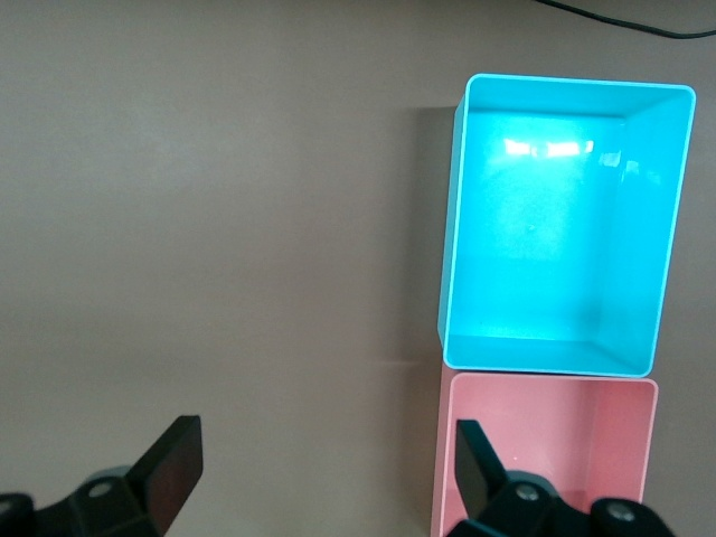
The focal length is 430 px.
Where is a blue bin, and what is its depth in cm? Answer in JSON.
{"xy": [567, 170], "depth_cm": 56.0}
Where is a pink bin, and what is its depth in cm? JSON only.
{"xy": [577, 431], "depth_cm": 60.7}
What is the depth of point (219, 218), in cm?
57.0
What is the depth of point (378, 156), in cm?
55.7
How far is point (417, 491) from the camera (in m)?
0.625
